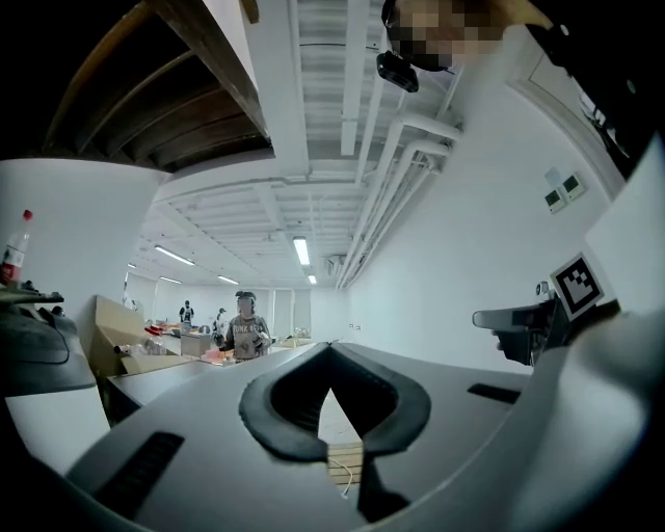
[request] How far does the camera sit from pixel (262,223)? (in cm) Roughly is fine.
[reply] 245
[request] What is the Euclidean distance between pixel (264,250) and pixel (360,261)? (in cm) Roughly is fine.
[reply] 222
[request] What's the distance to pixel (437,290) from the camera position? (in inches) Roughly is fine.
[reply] 47
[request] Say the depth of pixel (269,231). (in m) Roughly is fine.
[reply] 2.23
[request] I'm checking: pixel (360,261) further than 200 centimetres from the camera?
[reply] Yes.
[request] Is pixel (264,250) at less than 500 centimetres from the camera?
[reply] Yes.
